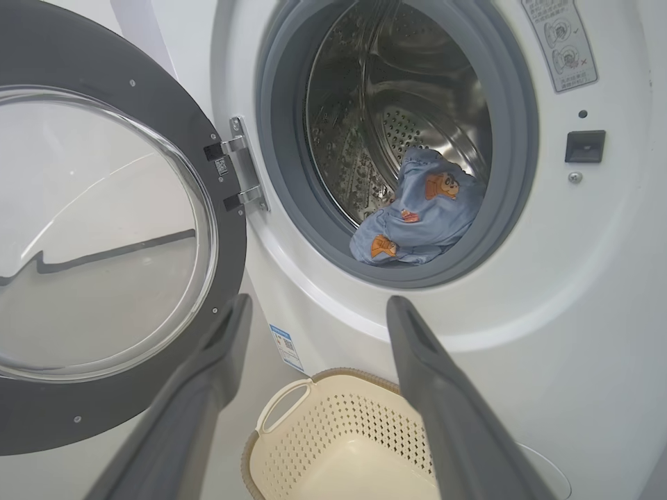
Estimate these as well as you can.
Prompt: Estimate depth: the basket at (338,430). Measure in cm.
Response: Approx. 56.8 cm

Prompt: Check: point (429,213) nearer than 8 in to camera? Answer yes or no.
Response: No

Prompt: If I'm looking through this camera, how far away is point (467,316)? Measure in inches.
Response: Approx. 15.0 in

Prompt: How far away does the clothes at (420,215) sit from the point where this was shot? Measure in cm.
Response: Approx. 41.4 cm

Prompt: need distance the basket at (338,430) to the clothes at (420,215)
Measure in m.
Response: Approx. 0.398 m

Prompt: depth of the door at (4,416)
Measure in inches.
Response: Approx. 11.7 in

